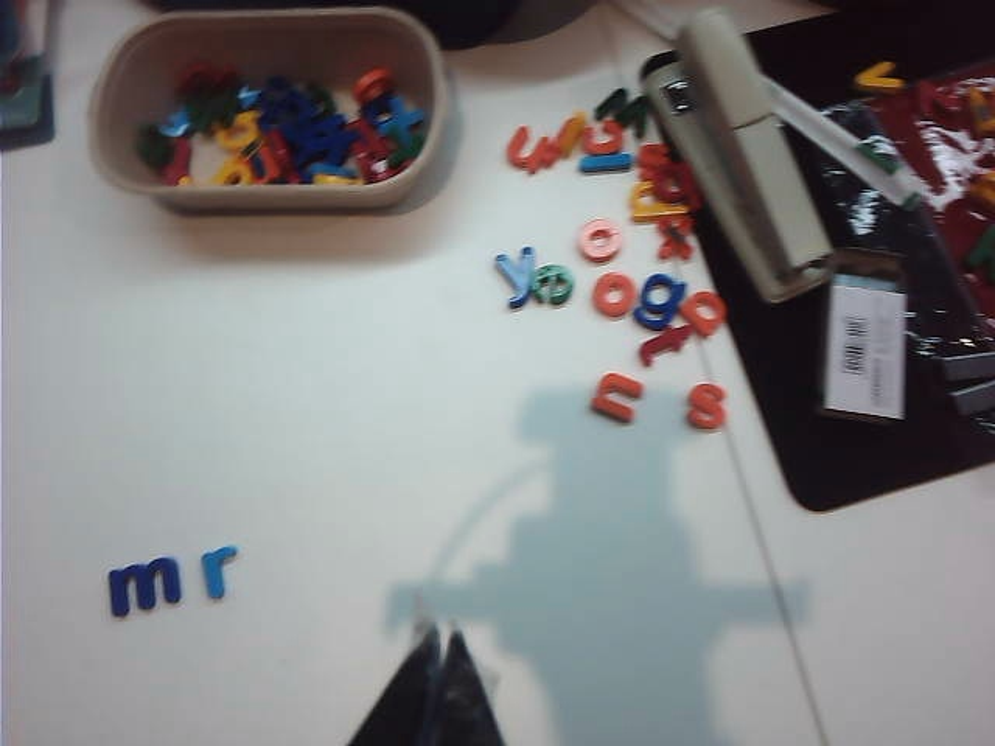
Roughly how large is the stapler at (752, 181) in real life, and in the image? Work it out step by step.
Actual span ≈ 15.2 cm
Edges: (678, 32), (806, 289)
Span in the image = sqrt((806 - 678)^2 + (289 - 32)^2) = 287 px
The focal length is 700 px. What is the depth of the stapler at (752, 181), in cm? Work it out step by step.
Distance = focal length * actual span / span in the image = 700 * 15.2 / 287 = 37.1 cm
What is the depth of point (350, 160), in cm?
41.2
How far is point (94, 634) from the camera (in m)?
0.357
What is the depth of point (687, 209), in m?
0.402
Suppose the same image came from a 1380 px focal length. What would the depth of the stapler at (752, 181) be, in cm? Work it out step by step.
Distance = focal length * actual span / span in the image = 1380 * 15.2 / 287 = 73.1 cm
